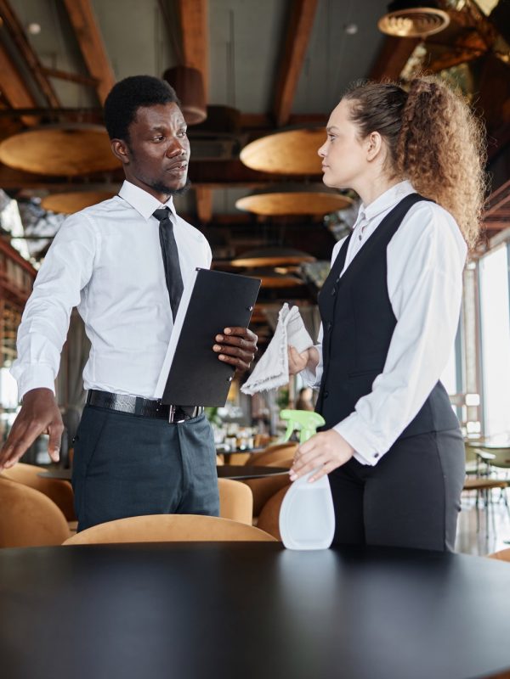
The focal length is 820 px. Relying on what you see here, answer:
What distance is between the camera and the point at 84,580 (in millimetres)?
1211

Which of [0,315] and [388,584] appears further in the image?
[0,315]

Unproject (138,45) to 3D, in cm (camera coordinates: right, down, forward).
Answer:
(-104, -261, 725)

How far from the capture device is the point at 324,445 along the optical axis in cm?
139

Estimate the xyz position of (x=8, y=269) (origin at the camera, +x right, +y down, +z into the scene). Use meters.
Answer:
(-4.25, -1.21, 14.09)

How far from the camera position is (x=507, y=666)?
0.82m

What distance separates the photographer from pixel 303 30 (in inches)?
235

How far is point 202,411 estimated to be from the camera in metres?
2.05

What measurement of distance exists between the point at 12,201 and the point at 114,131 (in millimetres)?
12255

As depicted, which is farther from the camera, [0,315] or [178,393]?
[0,315]

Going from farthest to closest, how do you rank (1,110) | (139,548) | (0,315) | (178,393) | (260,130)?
(0,315)
(260,130)
(1,110)
(178,393)
(139,548)

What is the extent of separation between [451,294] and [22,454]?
0.81 meters

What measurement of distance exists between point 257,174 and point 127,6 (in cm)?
282

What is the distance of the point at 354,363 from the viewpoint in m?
1.58

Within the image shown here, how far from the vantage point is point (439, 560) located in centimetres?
132

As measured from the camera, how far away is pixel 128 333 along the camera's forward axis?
197 cm

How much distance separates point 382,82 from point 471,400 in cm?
966

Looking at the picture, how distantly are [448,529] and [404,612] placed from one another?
19.8 inches

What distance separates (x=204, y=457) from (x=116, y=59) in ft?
20.8

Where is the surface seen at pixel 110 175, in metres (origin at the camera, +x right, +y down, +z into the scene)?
(-1.60, -1.83, 9.09)

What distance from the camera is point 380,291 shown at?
1553mm

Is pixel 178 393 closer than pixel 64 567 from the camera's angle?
No

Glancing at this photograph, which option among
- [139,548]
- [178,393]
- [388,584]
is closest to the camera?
[388,584]
